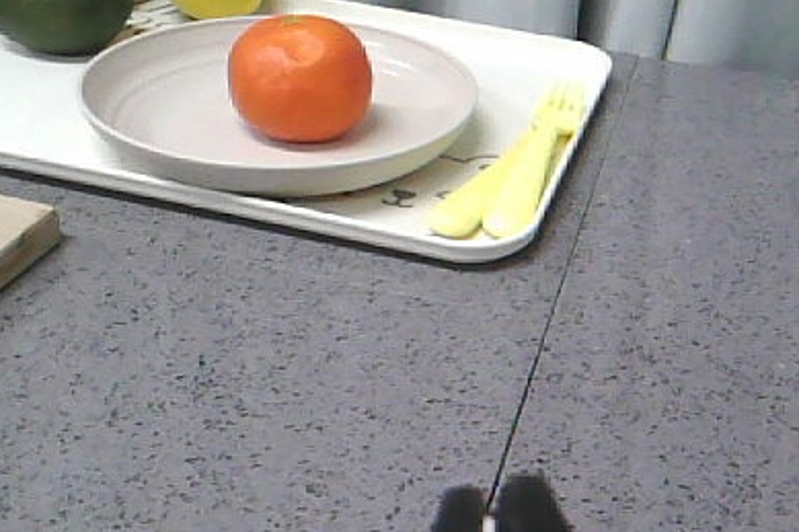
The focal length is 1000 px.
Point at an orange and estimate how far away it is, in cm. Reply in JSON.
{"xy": [300, 68], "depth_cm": 48.0}
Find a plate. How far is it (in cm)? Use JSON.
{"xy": [155, 95], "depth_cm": 54.5}
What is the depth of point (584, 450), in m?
0.338
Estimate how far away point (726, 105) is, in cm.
59.6
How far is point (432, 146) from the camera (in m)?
0.473
